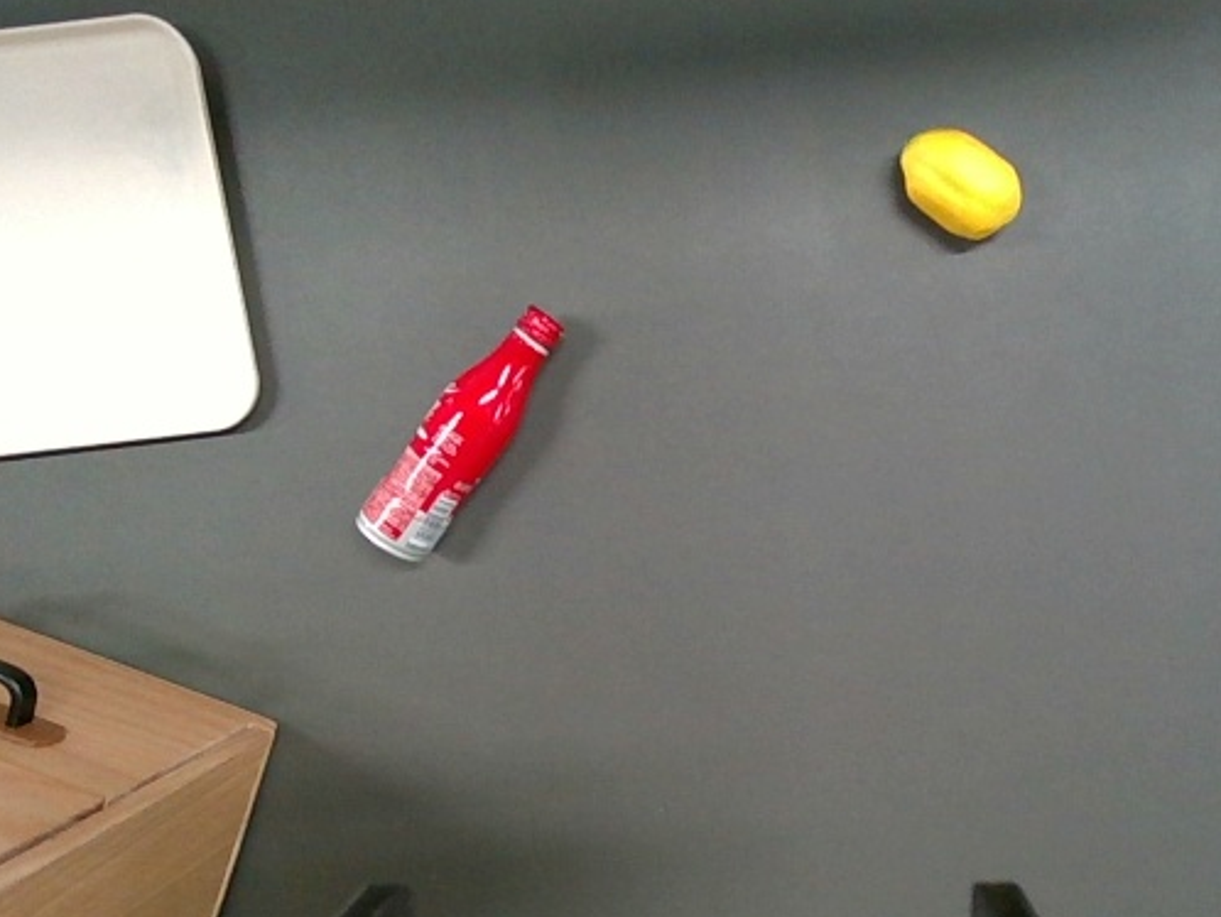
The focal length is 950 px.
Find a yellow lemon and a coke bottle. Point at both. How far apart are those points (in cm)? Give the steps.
Yellow lemon: at (962, 182), depth ~ 58.3 cm
Coke bottle: at (459, 442), depth ~ 61.3 cm
Gap across the image ~ 35.6 cm
Depth gap = 61.3 - 58.3 = 3.0 cm
Distance = sqrt(gap across the image**2 + depth gap**2) = sqrt(35.6**2 + 3.0**2) = 35.7 cm
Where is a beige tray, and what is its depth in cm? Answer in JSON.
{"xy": [69, 234], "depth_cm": 63.3}
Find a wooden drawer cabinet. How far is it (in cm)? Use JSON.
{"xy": [69, 847], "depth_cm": 47.3}
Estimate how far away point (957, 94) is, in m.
0.62
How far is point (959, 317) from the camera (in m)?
0.64
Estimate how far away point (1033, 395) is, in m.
0.65
